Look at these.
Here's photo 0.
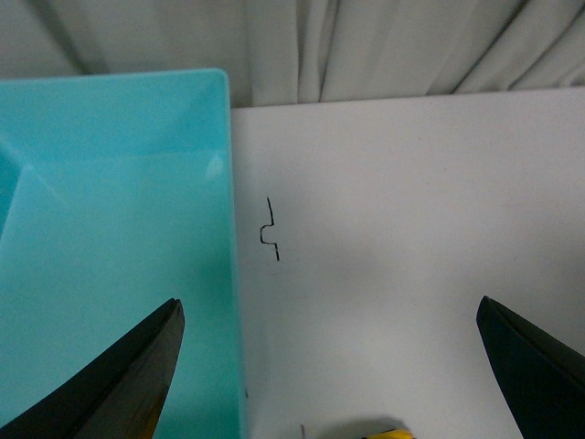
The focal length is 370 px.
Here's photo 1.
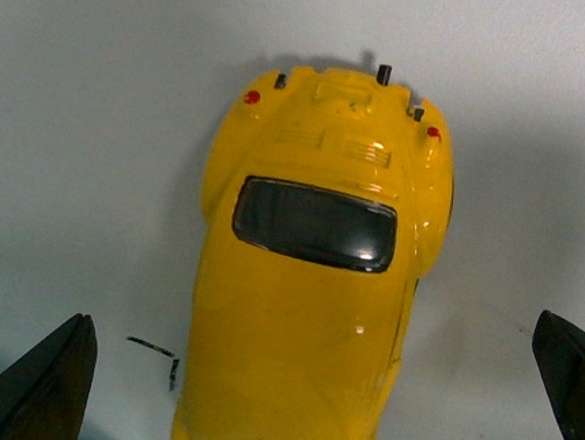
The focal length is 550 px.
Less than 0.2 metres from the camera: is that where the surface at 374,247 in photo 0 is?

no

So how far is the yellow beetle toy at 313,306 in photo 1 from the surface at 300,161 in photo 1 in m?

Between the yellow beetle toy at 313,306 in photo 1 and the surface at 300,161 in photo 1, the distance is 0.023 metres.

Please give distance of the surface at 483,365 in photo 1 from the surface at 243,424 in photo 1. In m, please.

The surface at 483,365 in photo 1 and the surface at 243,424 in photo 1 are 0.056 metres apart.

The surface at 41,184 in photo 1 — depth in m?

The surface at 41,184 in photo 1 appears at a camera distance of 0.129 metres.

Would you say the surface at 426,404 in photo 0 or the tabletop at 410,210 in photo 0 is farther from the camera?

Of the surface at 426,404 in photo 0 and the tabletop at 410,210 in photo 0, the one sitting further away is the tabletop at 410,210 in photo 0.

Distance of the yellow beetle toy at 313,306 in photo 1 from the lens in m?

The distance from the camera to the yellow beetle toy at 313,306 in photo 1 is 0.086 metres.

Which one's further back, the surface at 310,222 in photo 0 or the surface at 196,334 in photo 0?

In terms of distance to the camera, between the surface at 310,222 in photo 0 and the surface at 196,334 in photo 0 the larger belongs to the surface at 310,222 in photo 0.

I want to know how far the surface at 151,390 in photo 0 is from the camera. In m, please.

The camera's distance to the surface at 151,390 in photo 0 comes out to 0.082 metres.

